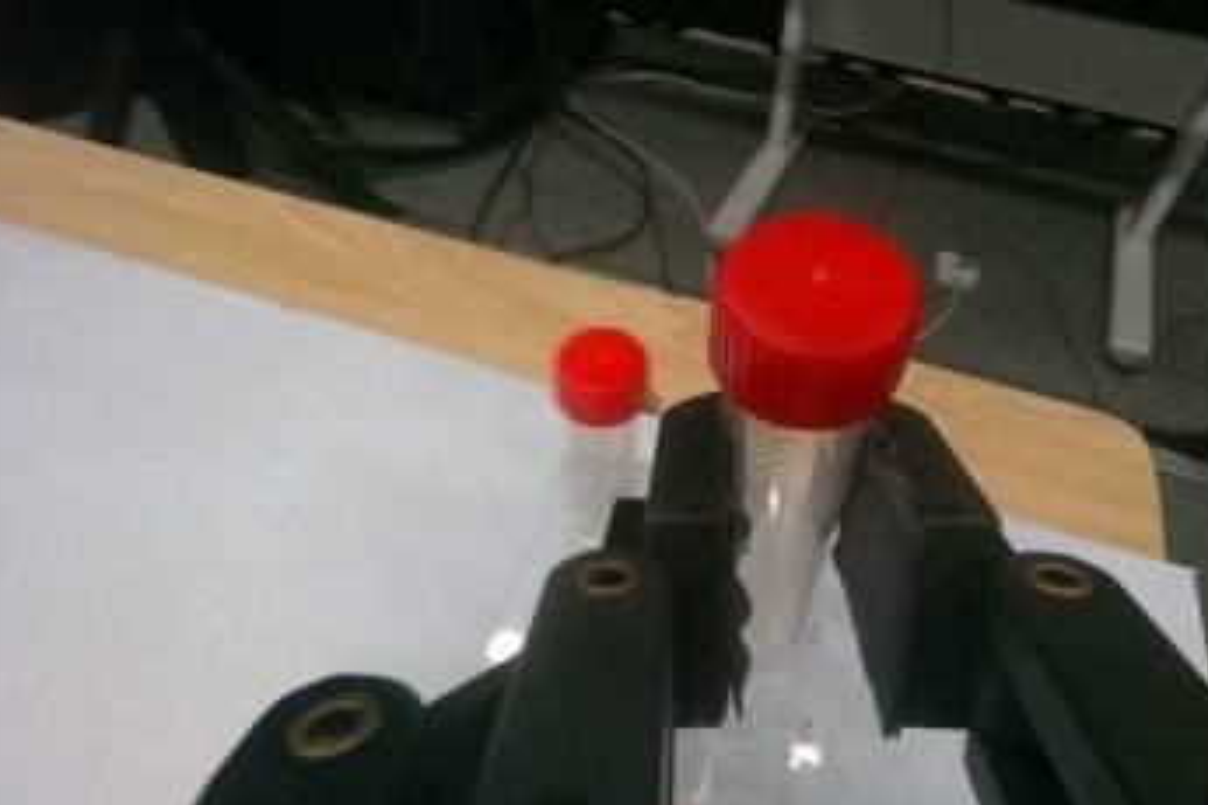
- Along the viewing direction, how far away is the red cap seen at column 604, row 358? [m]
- around 0.164 m
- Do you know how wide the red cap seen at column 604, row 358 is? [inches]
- around 0.8 in
